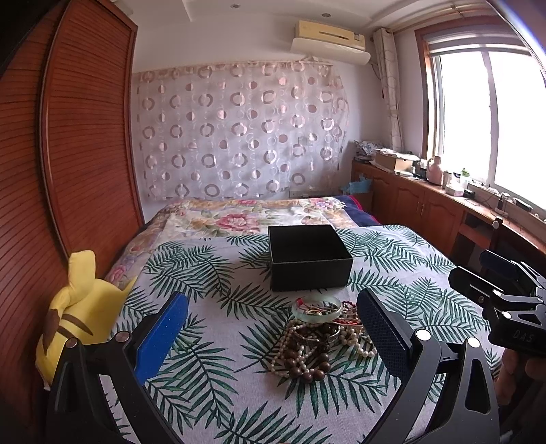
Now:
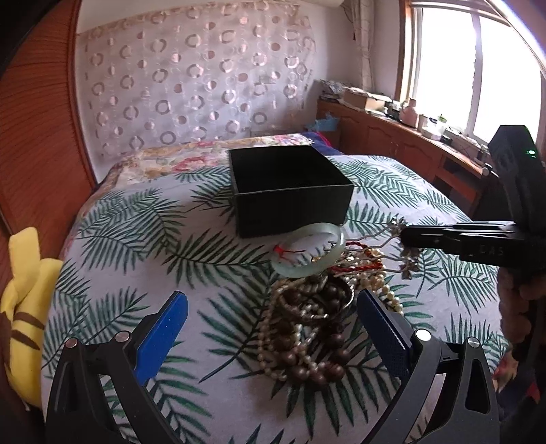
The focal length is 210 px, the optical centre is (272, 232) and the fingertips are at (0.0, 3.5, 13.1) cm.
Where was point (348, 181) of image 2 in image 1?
[352, 255]
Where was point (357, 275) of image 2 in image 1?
[344, 326]
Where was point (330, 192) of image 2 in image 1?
[335, 264]
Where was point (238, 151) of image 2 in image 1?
[274, 228]
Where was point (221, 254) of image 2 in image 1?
[259, 300]
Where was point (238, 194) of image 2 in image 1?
[273, 263]
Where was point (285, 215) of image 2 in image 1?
[303, 279]
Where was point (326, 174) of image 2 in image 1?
[337, 249]
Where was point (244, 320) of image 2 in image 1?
[268, 340]
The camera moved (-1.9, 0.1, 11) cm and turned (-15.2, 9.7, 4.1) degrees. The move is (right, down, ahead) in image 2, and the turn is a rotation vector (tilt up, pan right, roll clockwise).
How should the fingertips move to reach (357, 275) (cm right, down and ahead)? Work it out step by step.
Match in image 1: (344, 326)
Lens distortion: too large to triangulate
Depth: about 16.8 cm
Right of the camera: about 7.3 cm
Down from the camera: about 3.7 cm
From the fingertips = (right, down, depth) - fingertips = (7.3, 3.7, 16.8) - (0.0, 3.5, 13.1) = (7.3, 0.2, 3.7) cm
Between the fingers? no
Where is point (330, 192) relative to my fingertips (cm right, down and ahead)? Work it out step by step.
Match in image 1: (335, 264)
Lens distortion: small
With the camera's turn undone = (335, 264) rotated by (15.2, -9.7, -4.1) degrees = (298, 205)
Parallax in x = 298 - 330 = -32 px
Pixels from centre = 298 - 272 = 26 px
Depth = (focal length * move right - pixels from centre * move ahead) / parallax = (210 * (-1.9) - 26 * 11) / (-32) = (-399 - 286) / (-32) = -685 / (-32) = 21.4 cm
Right of the camera: about 6.2 cm
Down from the camera: about -4.3 cm
From the fingertips = (right, down, depth) - fingertips = (6.2, -4.3, 21.4) - (0.0, 3.5, 13.1) = (6.2, -7.8, 8.3) cm
Between the fingers? no
